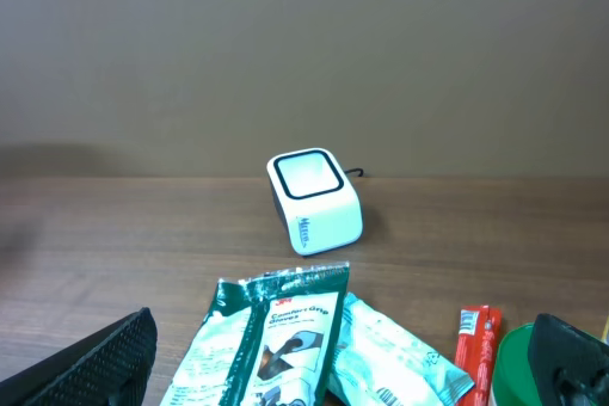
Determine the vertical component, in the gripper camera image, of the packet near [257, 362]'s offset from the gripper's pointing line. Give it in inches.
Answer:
6.4 inches down
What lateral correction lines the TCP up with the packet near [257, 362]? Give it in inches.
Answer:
2.5 inches to the left
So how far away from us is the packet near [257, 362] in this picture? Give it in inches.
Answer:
11.2 inches
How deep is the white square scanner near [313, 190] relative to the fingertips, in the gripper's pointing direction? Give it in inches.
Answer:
13.5 inches
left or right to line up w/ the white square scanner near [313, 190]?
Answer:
left
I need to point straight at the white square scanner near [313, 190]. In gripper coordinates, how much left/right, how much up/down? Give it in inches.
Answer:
1.4 inches to the left, 4.6 inches down
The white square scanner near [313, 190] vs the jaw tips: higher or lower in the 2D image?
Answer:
higher
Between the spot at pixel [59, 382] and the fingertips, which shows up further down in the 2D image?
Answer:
the spot at pixel [59, 382]
